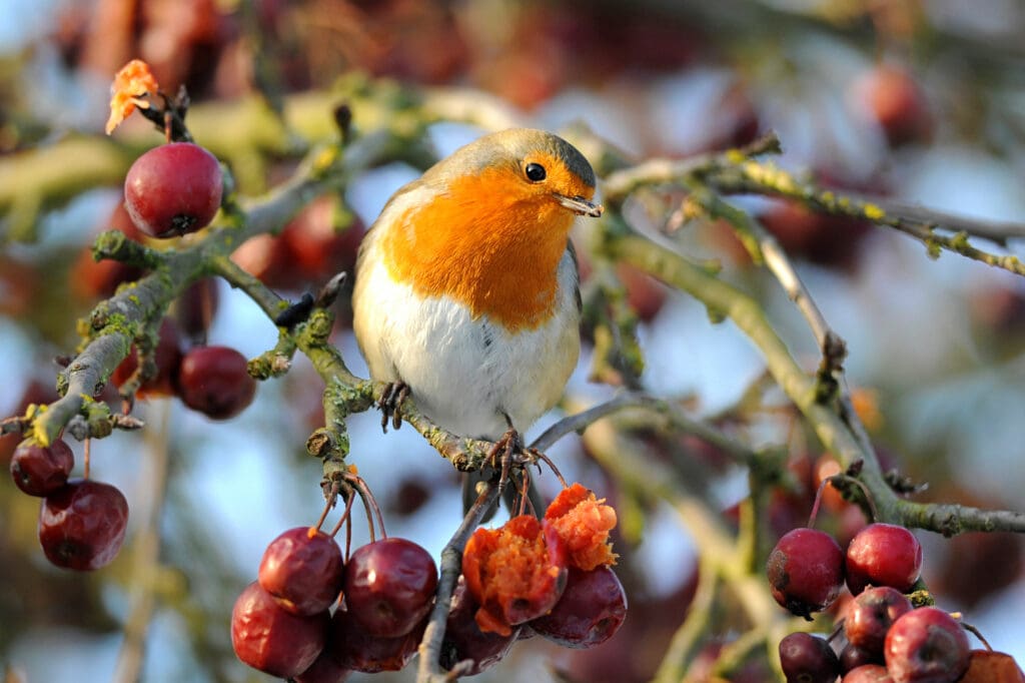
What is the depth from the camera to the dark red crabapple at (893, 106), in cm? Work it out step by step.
Opposite edges: (871, 71), (924, 143)
Physical span across the view ~ 3.2 cm
Span in pixels = sqrt((924 - 871)**2 + (143 - 71)**2) = 89 px
Focal length ~ 17150 px
Depth = focal length * physical span / span in pixels = 17150 * 3.2 / 89 = 616.6 cm
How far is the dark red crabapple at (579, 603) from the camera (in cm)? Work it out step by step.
Opposite edges: (612, 568), (554, 642)
Physical span across the view ~ 2.4 cm
Span in pixels = sqrt((612 - 554)**2 + (642 - 568)**2) = 94 px
Depth = focal length * physical span / span in pixels = 17150 * 2.4 / 94 = 437.9 cm
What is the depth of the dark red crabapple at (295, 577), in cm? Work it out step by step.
Opposite edges: (300, 526), (301, 615)
Physical span across the view ~ 2.3 cm
Span in pixels = sqrt((301 - 300)**2 + (615 - 526)**2) = 89 px
Depth = focal length * physical span / span in pixels = 17150 * 2.3 / 89 = 443.2 cm
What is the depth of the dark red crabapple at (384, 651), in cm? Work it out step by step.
Opposite edges: (333, 636), (417, 650)
Physical span across the view ~ 2.2 cm
Span in pixels = sqrt((417 - 333)**2 + (650 - 636)**2) = 85 px
Depth = focal length * physical span / span in pixels = 17150 * 2.2 / 85 = 443.9 cm
